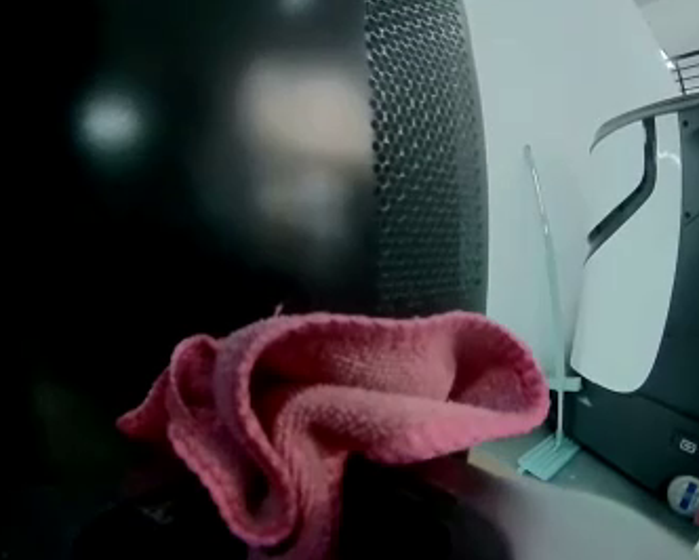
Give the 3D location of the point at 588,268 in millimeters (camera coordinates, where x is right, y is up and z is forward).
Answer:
(824, 41, 998)

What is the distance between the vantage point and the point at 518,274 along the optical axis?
3.556 ft

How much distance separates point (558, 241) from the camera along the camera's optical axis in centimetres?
109.0

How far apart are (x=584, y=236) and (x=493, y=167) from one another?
45.1 cm

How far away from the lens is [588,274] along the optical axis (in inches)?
39.15

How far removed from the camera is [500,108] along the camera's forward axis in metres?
1.002

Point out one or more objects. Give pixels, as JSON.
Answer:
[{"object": "pink cloth", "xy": [327, 407]}]

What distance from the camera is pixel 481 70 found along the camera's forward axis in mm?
953

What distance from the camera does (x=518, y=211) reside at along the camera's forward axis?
105.9 centimetres

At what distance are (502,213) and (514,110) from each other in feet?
1.265

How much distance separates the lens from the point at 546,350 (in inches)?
44.63

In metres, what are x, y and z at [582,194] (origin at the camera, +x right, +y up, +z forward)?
(0.921, 0.329, 1.129)

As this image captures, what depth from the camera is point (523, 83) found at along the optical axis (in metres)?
1.050
